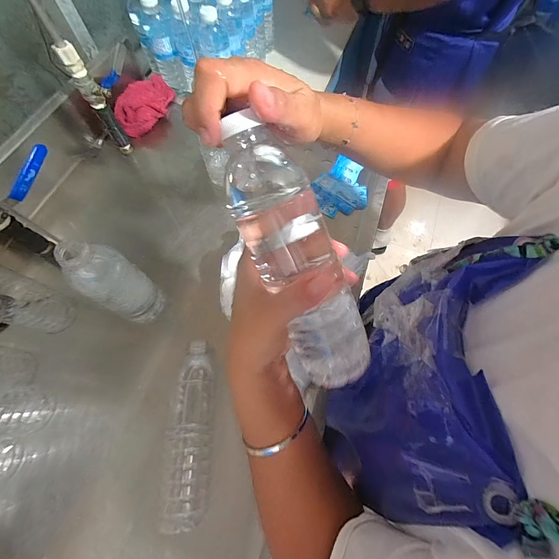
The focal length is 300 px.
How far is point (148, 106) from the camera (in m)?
0.609
